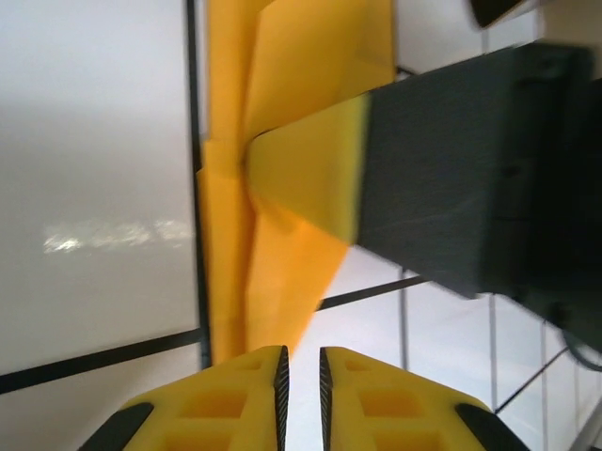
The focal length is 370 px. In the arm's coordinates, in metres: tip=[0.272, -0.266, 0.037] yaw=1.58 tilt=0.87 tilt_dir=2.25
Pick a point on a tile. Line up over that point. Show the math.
Tile: at (53, 415)
Going straight down, the gripper lands at: (241, 340)
Error right in the picture ~ -0.049 m
Error up in the picture ~ -0.009 m
Picture right, in the arm's axes = (cos(yaw), sin(yaw)) = (cos(1.58), sin(1.58)) = (-0.009, 1.000)
Picture up, in the arm's axes = (-sin(yaw), cos(yaw)) = (-1.000, -0.009)
Move = error right * picture right + error up * picture up = -0.049 * (-0.009, 1.000) + (-0.009) * (-1.000, -0.009) = (0.009, -0.049) m
New position = tip + move = (0.272, -0.266) + (0.009, -0.049) = (0.281, -0.315) m
Distance to move = sqrt(0.009**2 + (-0.049)**2) = 0.050 m
Already lined up (within 0.02 m)? 0.050 >= 0.02, so no
